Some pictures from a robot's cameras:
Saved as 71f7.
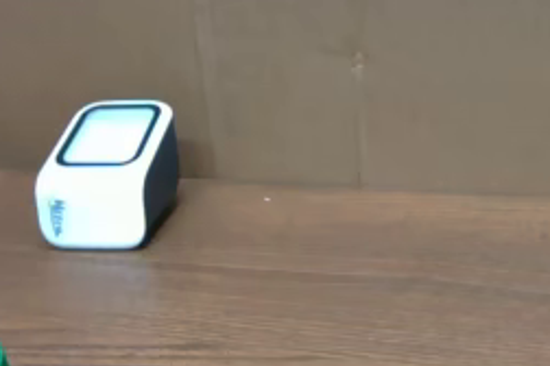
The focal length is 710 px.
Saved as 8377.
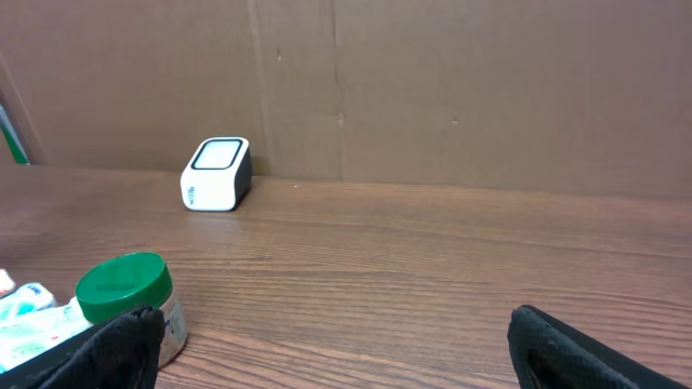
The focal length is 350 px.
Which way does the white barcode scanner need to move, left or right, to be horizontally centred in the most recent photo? right
